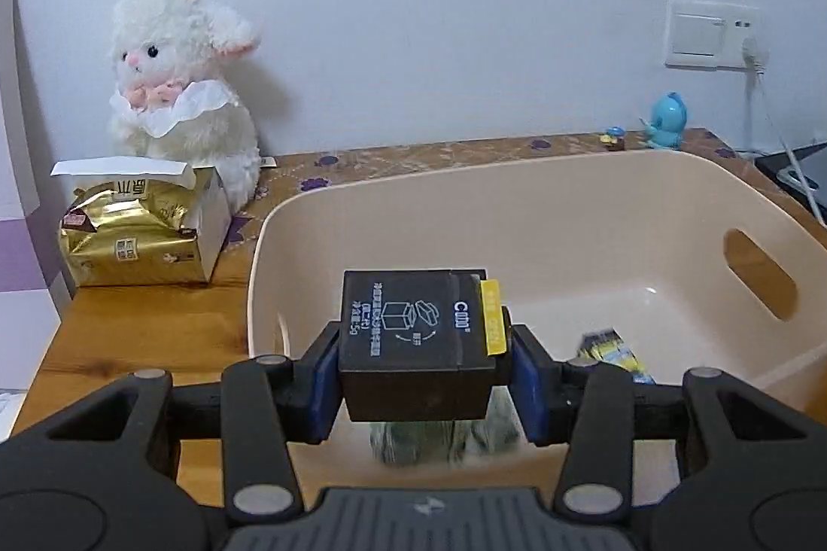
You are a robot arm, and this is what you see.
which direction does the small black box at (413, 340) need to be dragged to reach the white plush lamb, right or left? left
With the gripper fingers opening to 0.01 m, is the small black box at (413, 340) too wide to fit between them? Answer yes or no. yes
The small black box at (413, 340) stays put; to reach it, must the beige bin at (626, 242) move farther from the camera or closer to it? closer
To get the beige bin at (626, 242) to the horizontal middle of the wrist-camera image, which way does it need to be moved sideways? left
